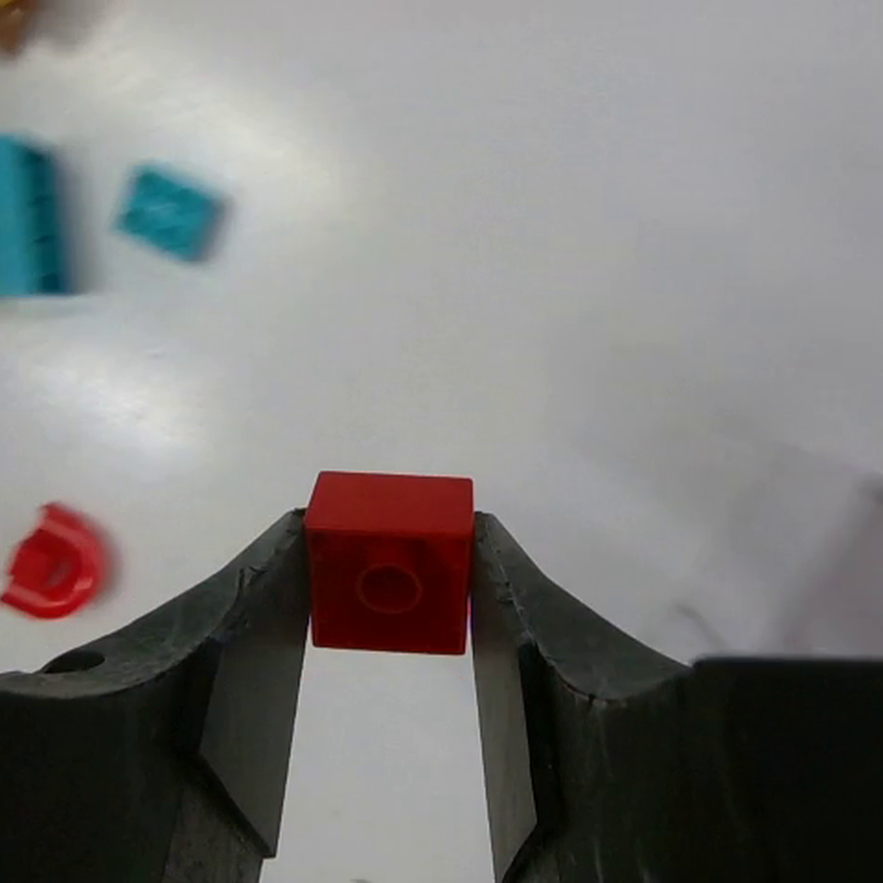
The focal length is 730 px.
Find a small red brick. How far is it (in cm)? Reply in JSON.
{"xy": [390, 538], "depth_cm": 13.2}
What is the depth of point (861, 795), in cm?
3.0
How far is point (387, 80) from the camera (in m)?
0.305
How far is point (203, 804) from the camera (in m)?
0.075
